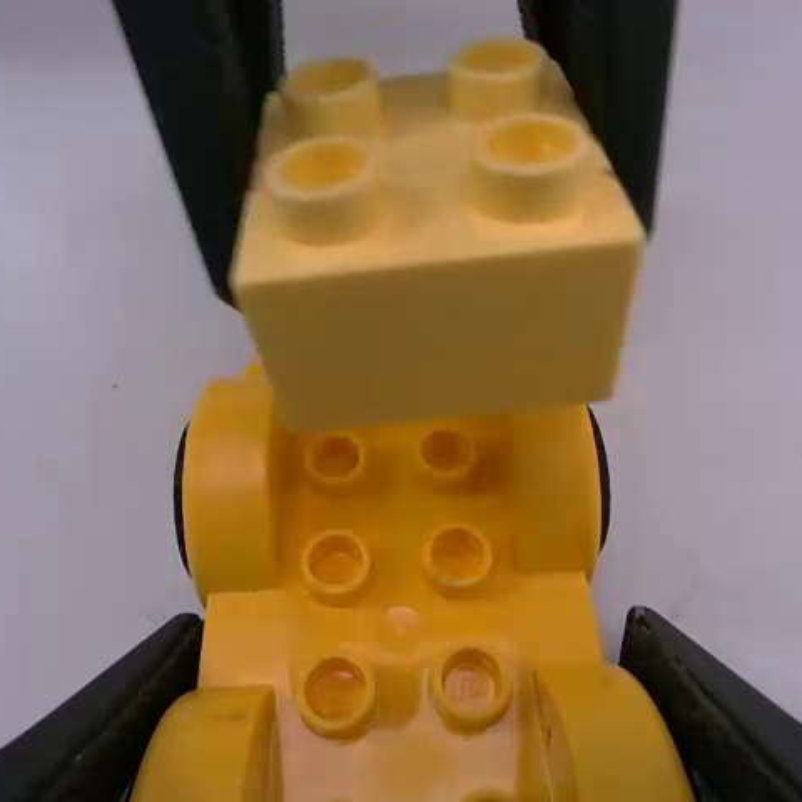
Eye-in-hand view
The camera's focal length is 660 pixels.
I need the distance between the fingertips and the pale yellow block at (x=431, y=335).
Around 5.7 cm.

